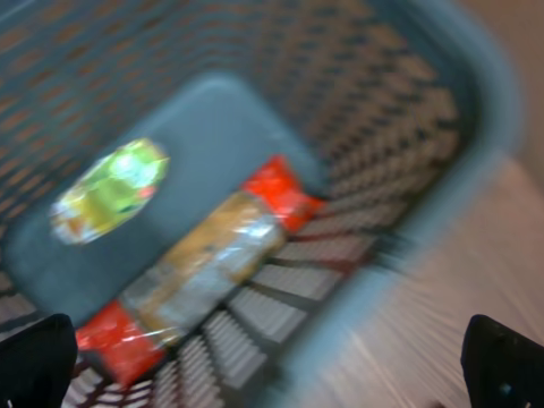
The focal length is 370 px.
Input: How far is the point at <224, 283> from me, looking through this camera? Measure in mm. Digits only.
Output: 415
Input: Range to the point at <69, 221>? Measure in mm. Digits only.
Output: 382
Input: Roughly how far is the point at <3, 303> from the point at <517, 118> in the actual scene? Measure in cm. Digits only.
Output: 46.0
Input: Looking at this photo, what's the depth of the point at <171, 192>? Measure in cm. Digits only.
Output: 44.8
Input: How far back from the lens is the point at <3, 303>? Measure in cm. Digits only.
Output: 34.7
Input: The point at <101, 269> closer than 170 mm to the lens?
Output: no
